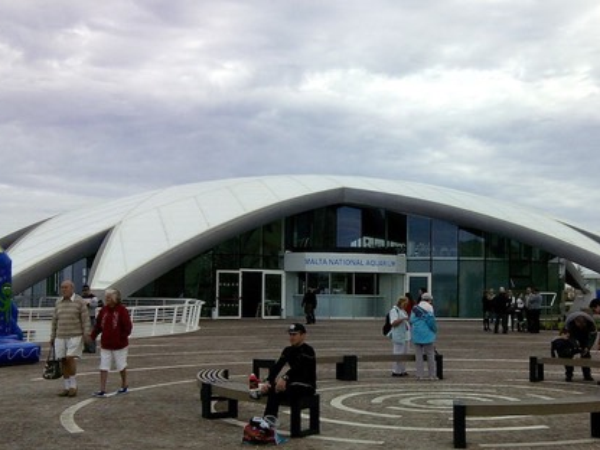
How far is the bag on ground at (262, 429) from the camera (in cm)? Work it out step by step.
Edge pixels: (242, 436), (278, 436)
True size ≈ 36.8 cm
Size in pixels = 278 - 242 = 36 px
Focal length ≈ 770 px
Distance from the camera = focal length * true size / size in pixels = 770 * 36.8 / 36 = 787.1 cm
